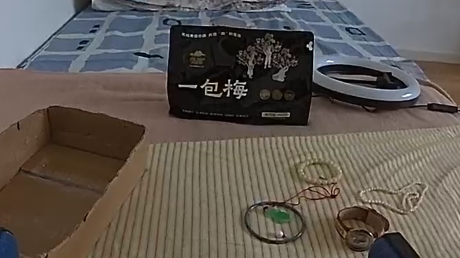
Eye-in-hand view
The cardboard box at pixel (51, 179) — depth (cm)? Just the number.
52.8
Let me know whether the black snack bag exceeds 20 cm in width.
no
Estimate the physical length of the black snack bag from the picture. Report lengths in cm. Just the number.
23.4
